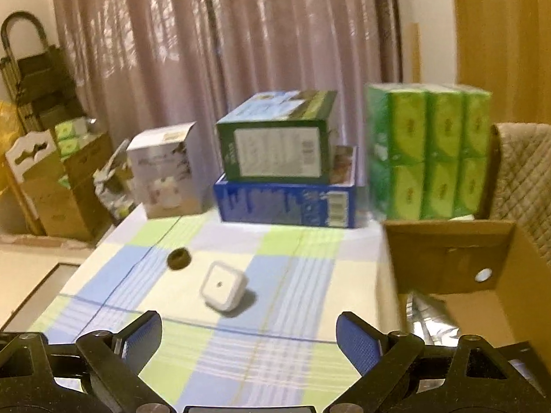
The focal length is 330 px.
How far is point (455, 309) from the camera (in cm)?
39.3
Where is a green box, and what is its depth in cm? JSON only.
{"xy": [395, 185], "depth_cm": 53.0}
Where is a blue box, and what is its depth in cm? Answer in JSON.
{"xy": [275, 204], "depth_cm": 61.0}
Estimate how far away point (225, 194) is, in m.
0.632
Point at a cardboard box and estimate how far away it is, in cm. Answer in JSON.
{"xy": [173, 182], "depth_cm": 66.5}
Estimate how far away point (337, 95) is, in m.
0.656
